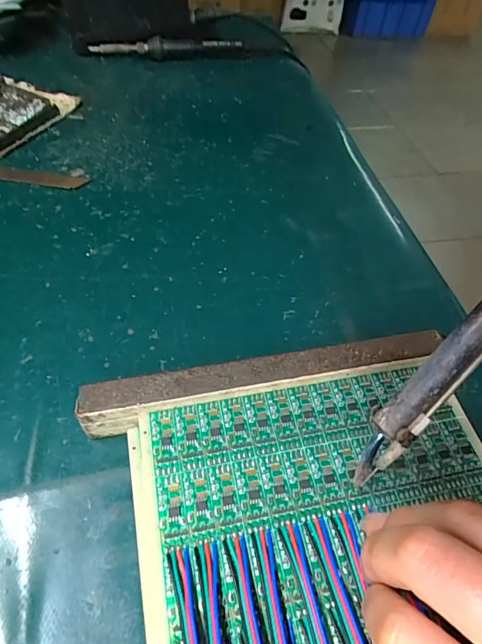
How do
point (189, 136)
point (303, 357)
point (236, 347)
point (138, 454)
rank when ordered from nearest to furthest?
point (138, 454) → point (303, 357) → point (236, 347) → point (189, 136)

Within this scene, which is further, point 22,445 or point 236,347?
point 236,347

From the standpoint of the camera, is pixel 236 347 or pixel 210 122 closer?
pixel 236 347

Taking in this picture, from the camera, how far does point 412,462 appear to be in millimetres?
205

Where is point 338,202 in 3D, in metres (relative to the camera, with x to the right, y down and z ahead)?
(0.083, -0.101, 0.361)

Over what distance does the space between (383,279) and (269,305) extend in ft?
0.29

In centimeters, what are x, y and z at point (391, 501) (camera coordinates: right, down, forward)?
(6.9, 8.2, 19.4)

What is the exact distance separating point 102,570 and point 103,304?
6.09 inches

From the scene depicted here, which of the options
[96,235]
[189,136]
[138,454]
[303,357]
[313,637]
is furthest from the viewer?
[189,136]

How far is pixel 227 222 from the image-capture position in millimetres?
341

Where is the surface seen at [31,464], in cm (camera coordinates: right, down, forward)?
(-10.5, 7.1, 21.3)

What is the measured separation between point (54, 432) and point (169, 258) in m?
0.14

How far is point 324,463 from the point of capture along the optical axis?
20.2 centimetres

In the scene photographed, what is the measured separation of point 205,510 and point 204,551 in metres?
0.02

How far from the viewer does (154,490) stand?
19.2 centimetres

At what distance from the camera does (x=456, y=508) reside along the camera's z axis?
0.467 ft

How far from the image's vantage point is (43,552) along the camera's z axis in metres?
0.19

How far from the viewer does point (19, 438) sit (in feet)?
0.72

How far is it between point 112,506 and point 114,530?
0.036ft

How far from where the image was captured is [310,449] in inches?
8.11

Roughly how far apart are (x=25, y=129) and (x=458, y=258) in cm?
160.3

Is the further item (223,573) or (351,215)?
(351,215)

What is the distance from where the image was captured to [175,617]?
0.536 ft
